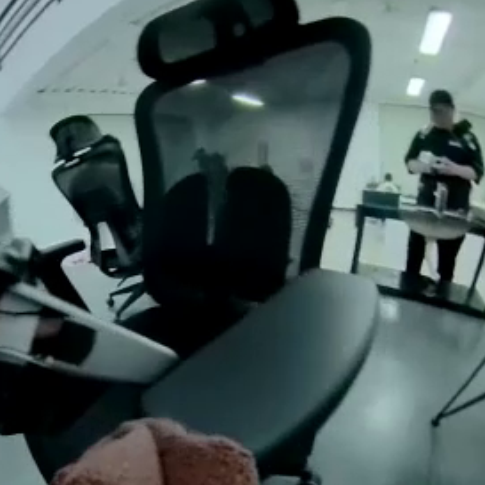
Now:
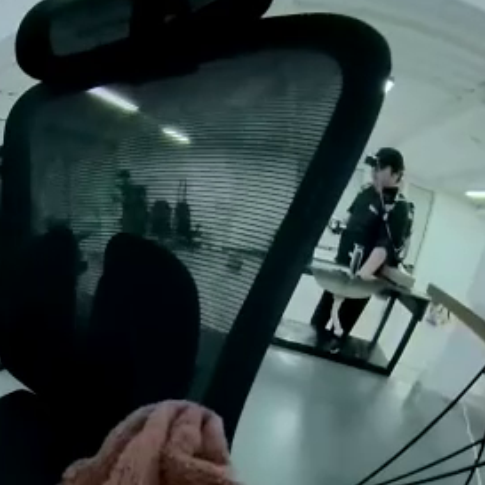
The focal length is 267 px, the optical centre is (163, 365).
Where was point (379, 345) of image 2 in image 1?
[477, 289]
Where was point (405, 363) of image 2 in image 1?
out of view
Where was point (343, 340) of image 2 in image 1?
[442, 285]
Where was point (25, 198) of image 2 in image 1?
[162, 158]
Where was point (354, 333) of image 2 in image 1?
[454, 279]
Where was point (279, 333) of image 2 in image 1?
[374, 279]
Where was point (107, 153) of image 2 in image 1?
[218, 121]
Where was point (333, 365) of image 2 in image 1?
[432, 309]
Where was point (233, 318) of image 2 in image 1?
[309, 200]
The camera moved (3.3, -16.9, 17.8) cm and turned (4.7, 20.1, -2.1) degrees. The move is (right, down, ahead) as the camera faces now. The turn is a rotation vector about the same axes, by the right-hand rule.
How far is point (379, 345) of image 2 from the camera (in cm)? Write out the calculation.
Match in image 1: (477, 289)
Lens distortion: too large to triangulate
Depth by eye: about 171.0 cm
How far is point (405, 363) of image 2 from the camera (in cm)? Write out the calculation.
Match in image 1: out of view, so can't triangulate
Depth by eye: about 162.0 cm
